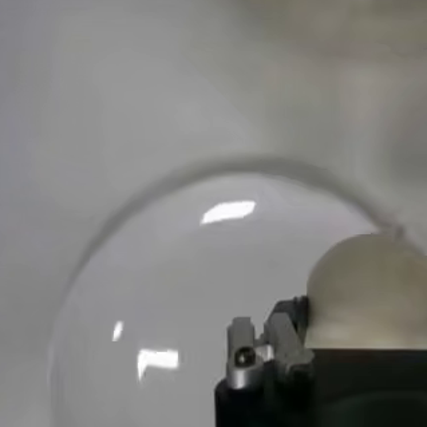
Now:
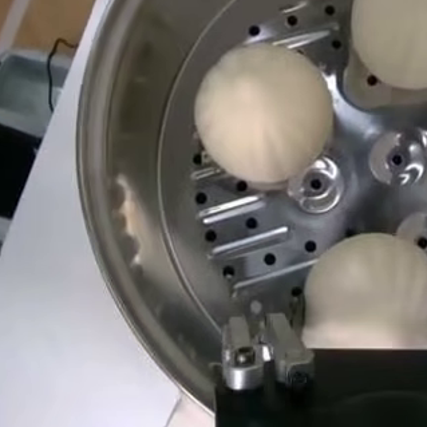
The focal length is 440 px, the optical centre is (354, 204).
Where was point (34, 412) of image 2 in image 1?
[52, 96]
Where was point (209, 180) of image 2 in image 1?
out of view
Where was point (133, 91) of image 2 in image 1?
out of view
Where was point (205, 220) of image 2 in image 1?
out of view
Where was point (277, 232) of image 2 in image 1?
out of view
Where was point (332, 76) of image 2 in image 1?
out of view
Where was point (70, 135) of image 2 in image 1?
out of view
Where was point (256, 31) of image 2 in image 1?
out of view
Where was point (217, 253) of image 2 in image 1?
out of view
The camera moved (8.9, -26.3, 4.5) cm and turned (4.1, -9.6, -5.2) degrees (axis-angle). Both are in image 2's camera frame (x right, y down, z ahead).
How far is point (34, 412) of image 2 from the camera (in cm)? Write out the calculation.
Match in image 1: (52, 96)
Lens distortion: small
With the camera's turn undone = (52, 96) rotated by (-4.1, 9.6, 5.2) degrees = (162, 116)
Disparity in y = 116 − 412 = -296 px
Pixels from centre = 116 − 204 = -88 px
Depth = (focal length × move down − pixels from centre × move ahead) / disparity = (440 × (-26.3) − (-88) × 4.5) / (-296) = (-11572 − (-396)) / (-296) = -11176 / (-296) = 37.8 cm
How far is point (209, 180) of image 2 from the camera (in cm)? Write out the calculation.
Match in image 1: out of view, so can't triangulate
Depth ≈ 26.2 cm
